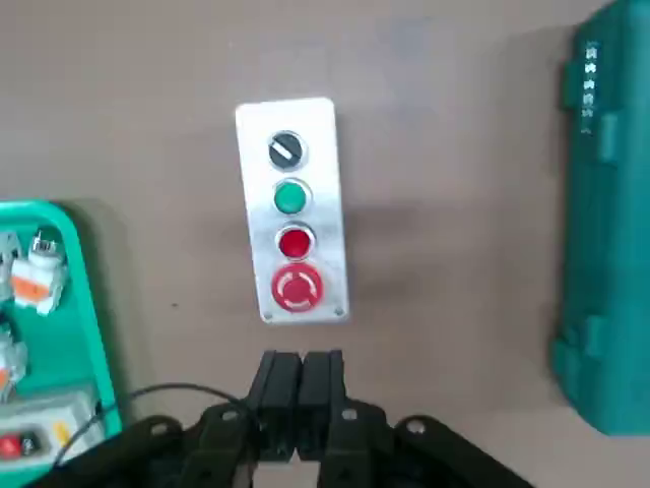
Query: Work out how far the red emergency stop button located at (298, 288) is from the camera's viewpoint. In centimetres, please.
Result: 29.0 centimeters
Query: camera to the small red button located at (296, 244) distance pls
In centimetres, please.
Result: 29.0 centimeters
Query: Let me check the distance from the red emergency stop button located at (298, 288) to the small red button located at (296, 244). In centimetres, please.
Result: 3.2 centimeters
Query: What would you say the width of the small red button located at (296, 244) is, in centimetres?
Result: 2.3 centimeters
